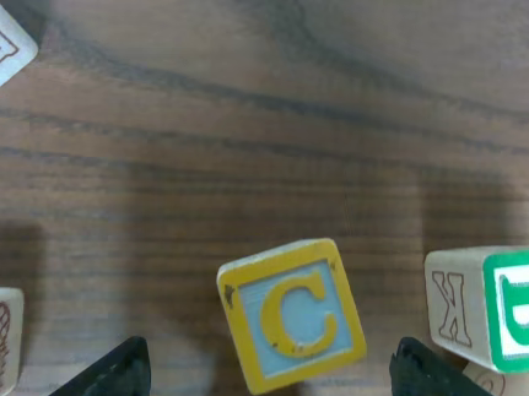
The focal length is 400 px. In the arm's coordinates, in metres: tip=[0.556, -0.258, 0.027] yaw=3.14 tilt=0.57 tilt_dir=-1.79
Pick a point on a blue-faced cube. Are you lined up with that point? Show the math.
Blue-faced cube: at (285, 294)
Spot straight below the gripper: (264, 362)
Offset right in the image ~ 0.004 m
Offset up in the image ~ 0.017 m
Image right, in the arm's axes = (cos(yaw), sin(yaw)) = (cos(3.14), sin(3.14)) = (-1.000, 0.002)
Image up, in the arm's axes = (-sin(yaw), cos(yaw)) = (-0.002, -1.000)
Move = offset right * image right + offset up * image up = 0.004 * (-1.000, 0.002) + 0.017 * (-0.002, -1.000) = (-0.004, -0.017) m
New position = tip + move = (0.556, -0.258) + (-0.004, -0.017) = (0.552, -0.275) m
Distance to move = sqrt((-0.004)**2 + (-0.017)**2) = 0.017 m
Lined up (within 0.02 m)? 0.017 < 0.02, so yes
